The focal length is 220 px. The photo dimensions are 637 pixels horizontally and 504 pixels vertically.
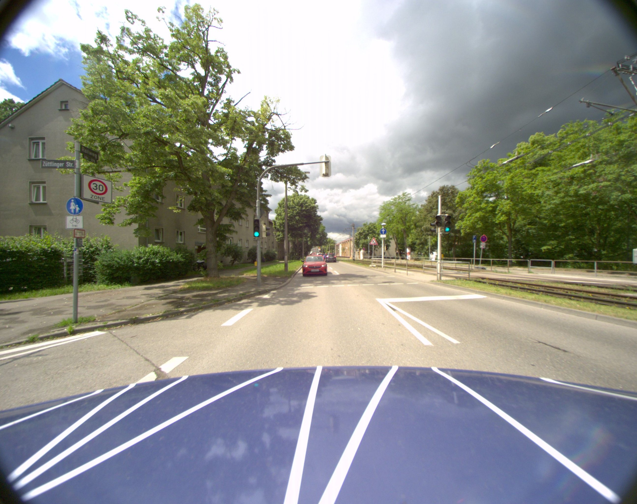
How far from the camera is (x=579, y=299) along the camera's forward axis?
22.8ft

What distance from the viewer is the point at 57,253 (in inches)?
410

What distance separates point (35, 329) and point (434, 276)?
1488cm

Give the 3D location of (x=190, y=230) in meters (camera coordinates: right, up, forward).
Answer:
(-10.75, 1.94, 18.59)

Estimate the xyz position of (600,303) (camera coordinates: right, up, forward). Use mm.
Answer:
(8087, -1396, 6455)

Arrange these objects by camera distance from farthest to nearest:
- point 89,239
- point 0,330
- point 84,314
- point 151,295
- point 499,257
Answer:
point 499,257 > point 89,239 > point 151,295 > point 84,314 > point 0,330

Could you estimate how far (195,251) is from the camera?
15.8 metres

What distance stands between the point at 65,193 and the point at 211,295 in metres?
13.9

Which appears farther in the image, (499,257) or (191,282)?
(499,257)

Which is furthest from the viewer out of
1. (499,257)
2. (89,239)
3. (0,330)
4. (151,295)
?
(499,257)

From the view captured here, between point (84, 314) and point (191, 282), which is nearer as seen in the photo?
point (84, 314)

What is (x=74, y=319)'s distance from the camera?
611 centimetres

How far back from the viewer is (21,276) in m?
9.27

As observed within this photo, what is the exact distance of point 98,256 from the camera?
12370mm

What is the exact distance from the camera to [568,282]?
10580 mm

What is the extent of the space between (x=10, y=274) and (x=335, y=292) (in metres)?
13.1

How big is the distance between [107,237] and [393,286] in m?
16.8

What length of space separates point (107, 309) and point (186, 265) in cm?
772

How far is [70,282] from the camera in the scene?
11577 millimetres

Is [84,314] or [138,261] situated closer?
[84,314]

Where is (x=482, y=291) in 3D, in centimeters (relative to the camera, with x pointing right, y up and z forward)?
(552, -126, 759)

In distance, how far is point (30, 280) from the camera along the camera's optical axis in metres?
9.50

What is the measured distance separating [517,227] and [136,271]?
39820 mm
